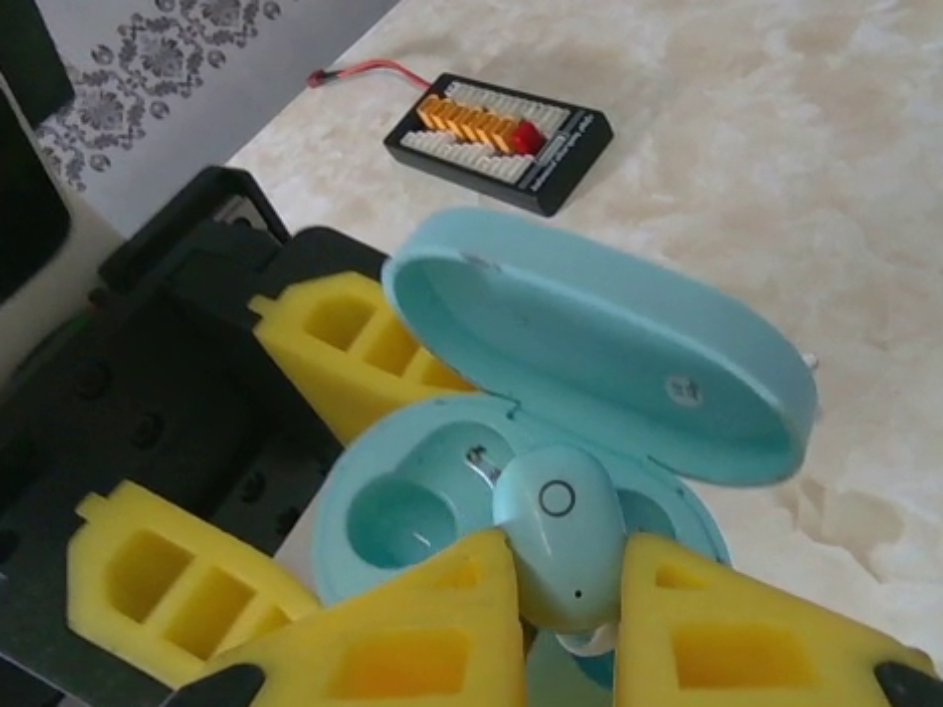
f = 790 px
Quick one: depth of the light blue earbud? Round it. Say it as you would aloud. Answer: Nine centimetres.
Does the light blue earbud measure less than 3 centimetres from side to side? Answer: Yes.
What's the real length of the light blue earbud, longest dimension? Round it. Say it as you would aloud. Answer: Two centimetres.
